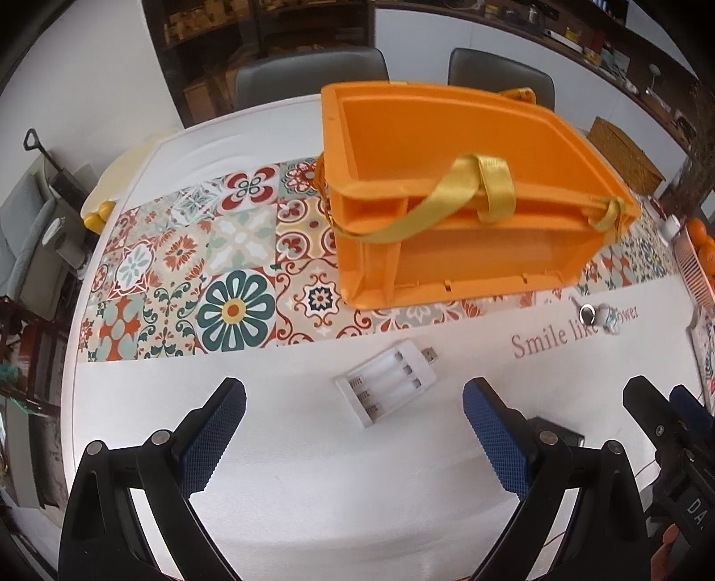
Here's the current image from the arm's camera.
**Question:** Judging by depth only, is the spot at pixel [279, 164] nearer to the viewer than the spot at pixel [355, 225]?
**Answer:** No.

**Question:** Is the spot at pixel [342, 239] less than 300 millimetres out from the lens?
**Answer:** Yes.

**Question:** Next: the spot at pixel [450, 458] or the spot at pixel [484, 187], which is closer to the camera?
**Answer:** The spot at pixel [484, 187].

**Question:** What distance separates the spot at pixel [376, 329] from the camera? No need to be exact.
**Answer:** 254 millimetres.

